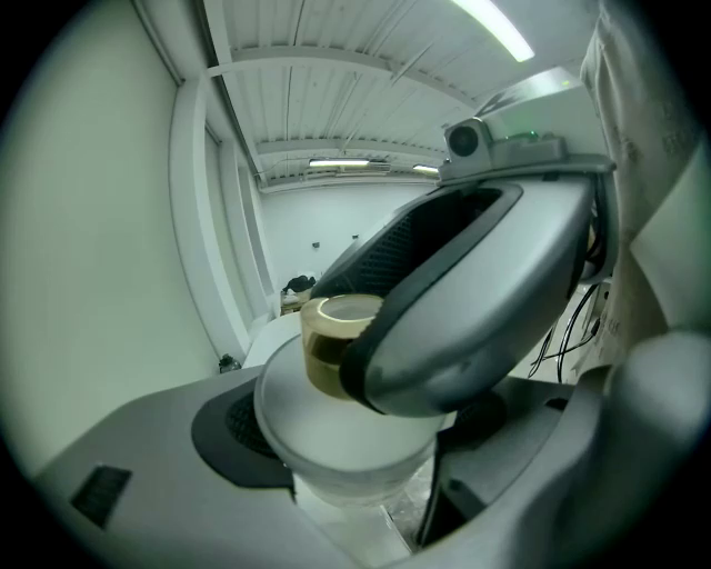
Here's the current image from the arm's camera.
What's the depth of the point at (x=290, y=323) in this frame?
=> around 158.5 centimeters
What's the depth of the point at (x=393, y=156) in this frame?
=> around 341.6 centimeters
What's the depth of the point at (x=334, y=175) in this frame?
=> around 369.3 centimeters
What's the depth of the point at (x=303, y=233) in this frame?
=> around 412.4 centimeters
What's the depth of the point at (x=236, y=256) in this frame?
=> around 169.0 centimeters
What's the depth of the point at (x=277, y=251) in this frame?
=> around 396.7 centimeters
